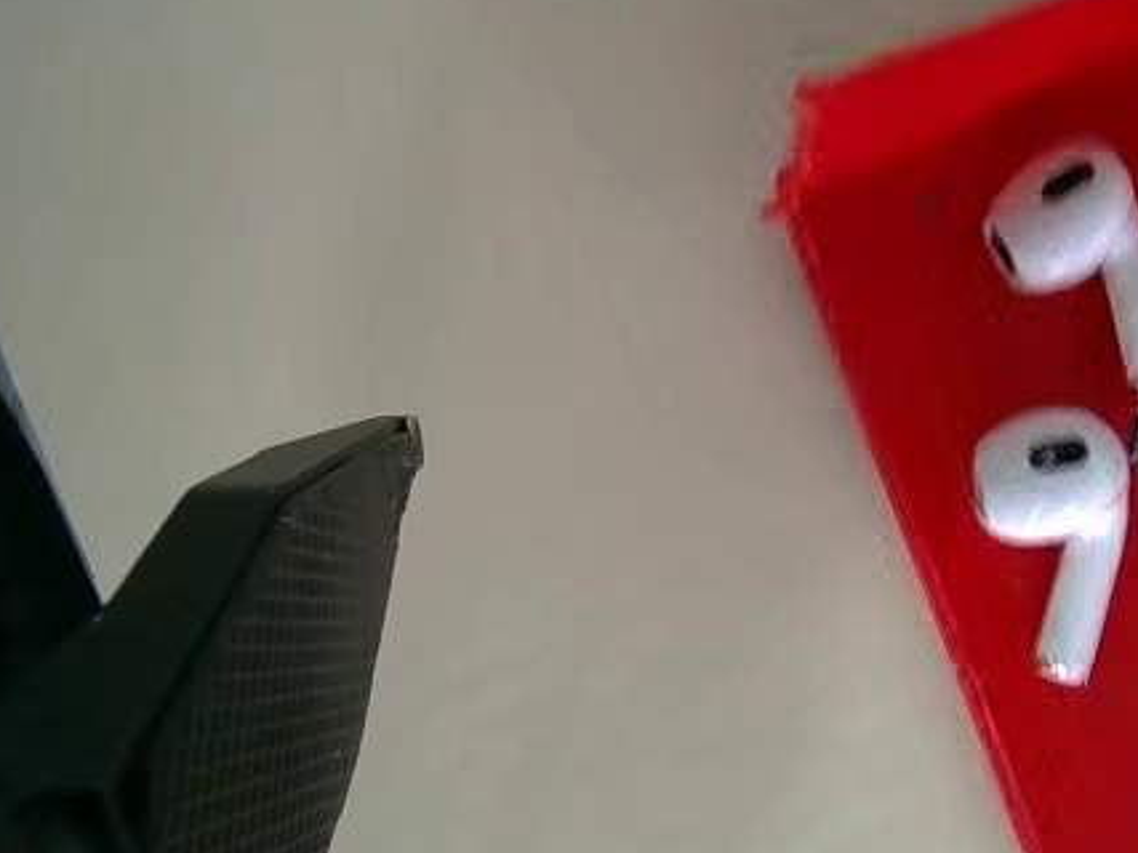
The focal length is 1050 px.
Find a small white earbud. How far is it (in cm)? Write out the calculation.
Pixel: (1048, 470)
Edge pixels: (1051, 409), (1051, 678)
Apparent span = 678 - 409 = 269 px
Real span: about 4.1 cm
Distance from the camera = focal length * real span / apparent span = 1050 * 4.1 / 269 = 16.0 cm
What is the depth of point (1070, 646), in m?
0.156
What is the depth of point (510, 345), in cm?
17.5
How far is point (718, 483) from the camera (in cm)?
17.1
